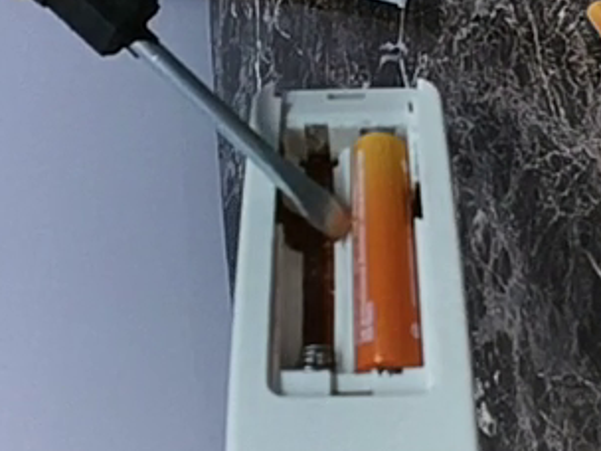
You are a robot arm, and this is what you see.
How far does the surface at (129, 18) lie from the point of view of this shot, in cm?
9.9
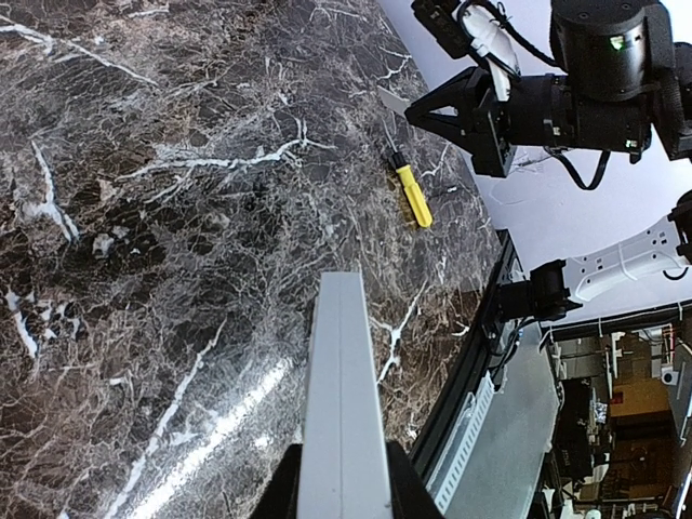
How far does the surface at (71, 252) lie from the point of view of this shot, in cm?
18.1
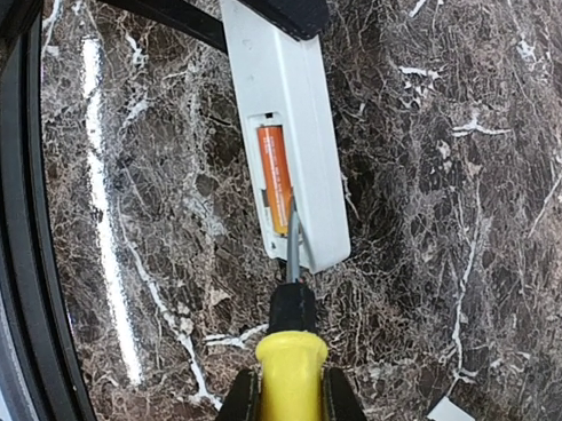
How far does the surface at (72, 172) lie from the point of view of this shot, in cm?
27.2
